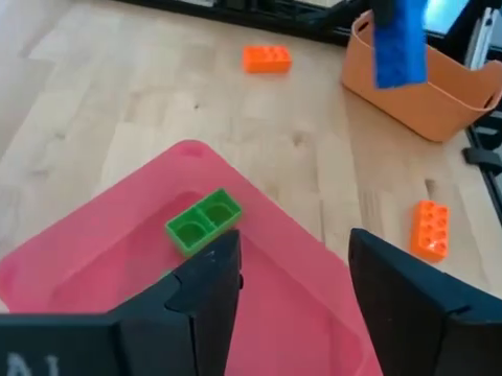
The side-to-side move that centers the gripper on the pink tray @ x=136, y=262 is 124 millimetres to the left.
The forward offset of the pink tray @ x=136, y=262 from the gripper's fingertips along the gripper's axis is 165 millimetres.
